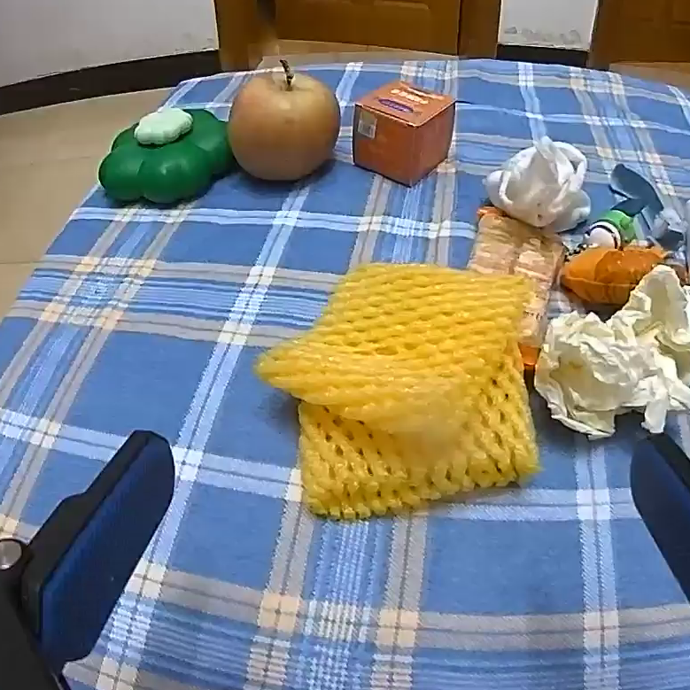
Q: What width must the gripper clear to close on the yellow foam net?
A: 0.080 metres or so.
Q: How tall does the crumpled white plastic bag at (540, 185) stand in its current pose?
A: It stands 0.048 metres high.
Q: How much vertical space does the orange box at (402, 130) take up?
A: It stands 0.044 metres high.
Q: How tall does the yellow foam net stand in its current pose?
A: Its top is 0.041 metres up.
